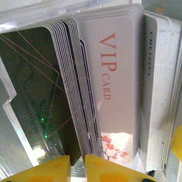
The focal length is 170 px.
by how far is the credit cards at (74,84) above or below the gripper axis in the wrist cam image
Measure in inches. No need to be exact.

2 up

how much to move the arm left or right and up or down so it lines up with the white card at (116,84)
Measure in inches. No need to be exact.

1 right / 2 up

